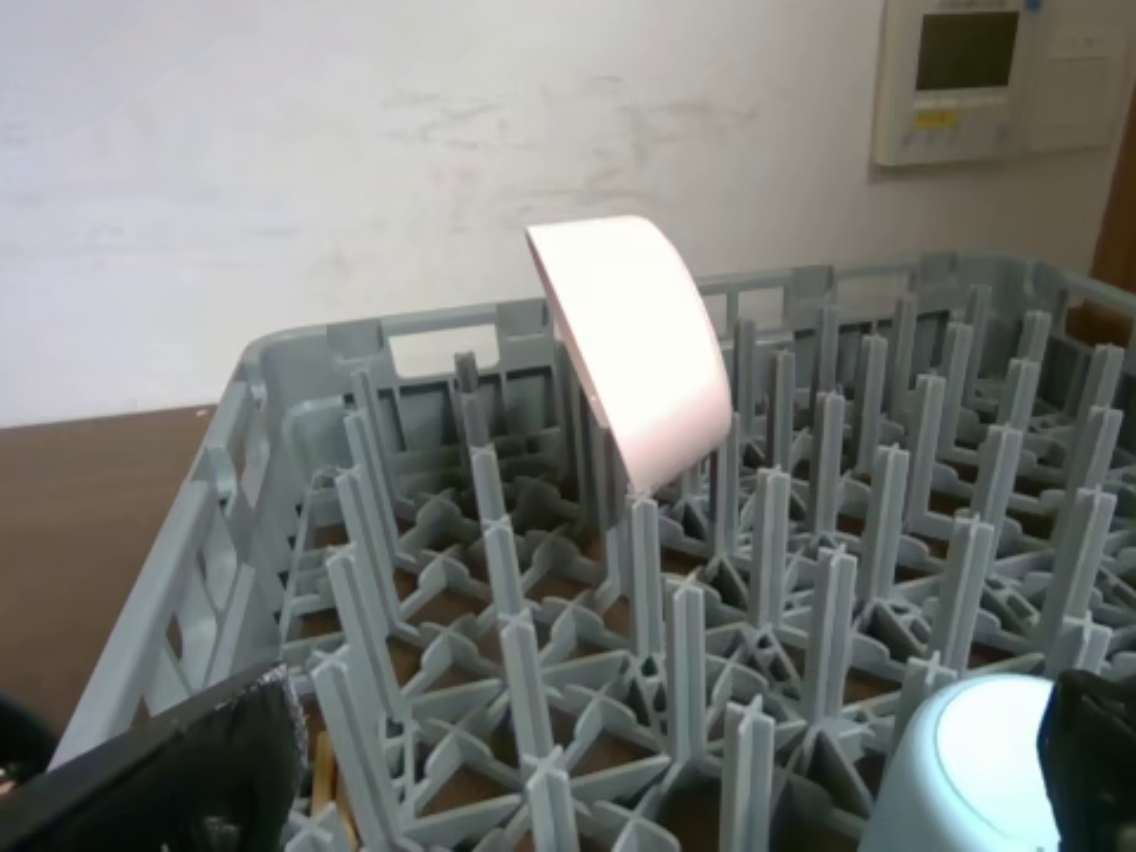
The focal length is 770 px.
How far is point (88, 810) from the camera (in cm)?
6.1
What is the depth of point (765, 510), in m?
0.309
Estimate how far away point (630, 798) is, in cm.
26.9
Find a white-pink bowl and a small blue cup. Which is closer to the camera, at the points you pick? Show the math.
White-pink bowl: at (633, 344), depth ≈ 26.8 cm
Small blue cup: at (976, 758), depth ≈ 17.1 cm
Comparison: 17.1 < 26.8
Answer: small blue cup
